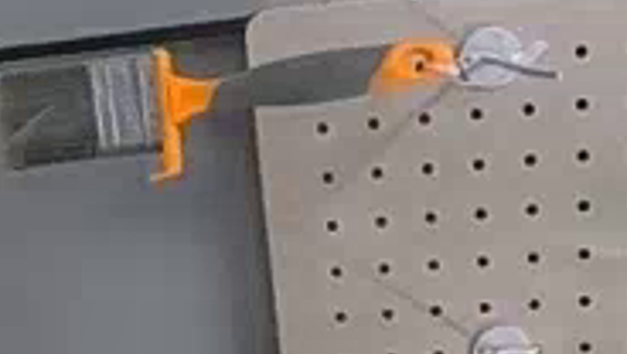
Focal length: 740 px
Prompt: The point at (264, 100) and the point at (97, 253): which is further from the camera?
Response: the point at (97, 253)

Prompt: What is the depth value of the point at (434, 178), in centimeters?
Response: ~43.5 centimeters

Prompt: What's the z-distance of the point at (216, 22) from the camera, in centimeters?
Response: ~45.5 centimeters

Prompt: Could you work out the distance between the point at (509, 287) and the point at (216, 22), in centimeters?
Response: ~23.8 centimeters

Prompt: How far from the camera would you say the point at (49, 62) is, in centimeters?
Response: ~46.5 centimeters

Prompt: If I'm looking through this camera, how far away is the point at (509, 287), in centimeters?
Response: ~44.4 centimeters

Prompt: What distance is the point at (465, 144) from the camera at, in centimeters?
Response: ~43.1 centimeters

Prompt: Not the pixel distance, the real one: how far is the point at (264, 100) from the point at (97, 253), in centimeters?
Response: ~19.1 centimeters

